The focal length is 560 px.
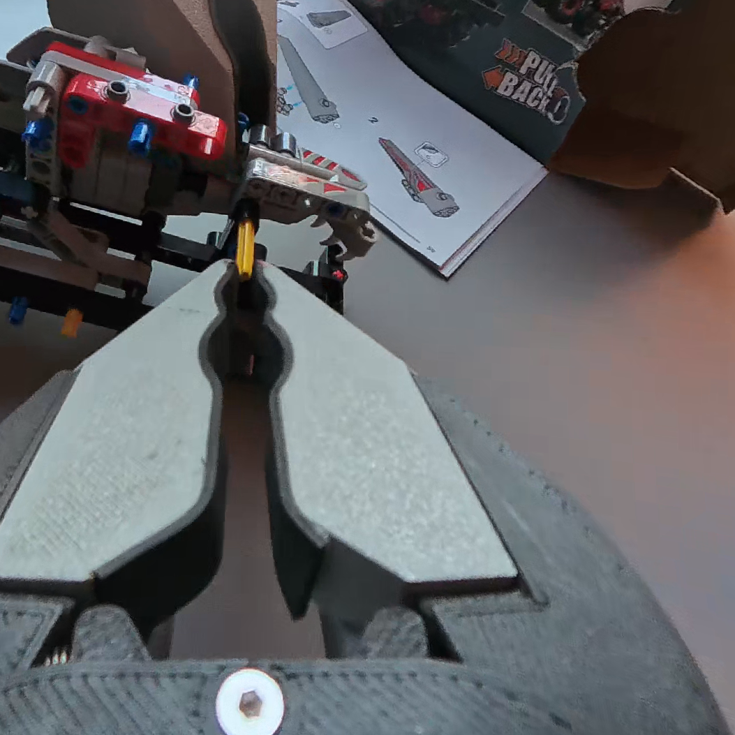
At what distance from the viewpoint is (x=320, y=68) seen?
0.301 m

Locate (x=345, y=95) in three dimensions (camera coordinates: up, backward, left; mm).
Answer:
(151, -304, 14)

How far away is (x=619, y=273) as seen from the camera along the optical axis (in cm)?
31.8

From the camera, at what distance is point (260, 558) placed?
0.175 m

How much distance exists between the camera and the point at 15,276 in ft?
0.482

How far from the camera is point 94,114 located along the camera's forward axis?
0.388 ft

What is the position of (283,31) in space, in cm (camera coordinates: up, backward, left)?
(18.7, -29.4, 4.8)

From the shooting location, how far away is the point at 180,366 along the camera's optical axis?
0.092 meters

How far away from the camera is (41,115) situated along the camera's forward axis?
0.111 metres

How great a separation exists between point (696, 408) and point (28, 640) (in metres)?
0.291

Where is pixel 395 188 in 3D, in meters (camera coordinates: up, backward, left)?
(0.090, -0.283, -0.011)

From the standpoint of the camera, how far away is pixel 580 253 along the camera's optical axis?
0.314 metres

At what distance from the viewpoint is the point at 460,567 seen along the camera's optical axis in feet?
0.236
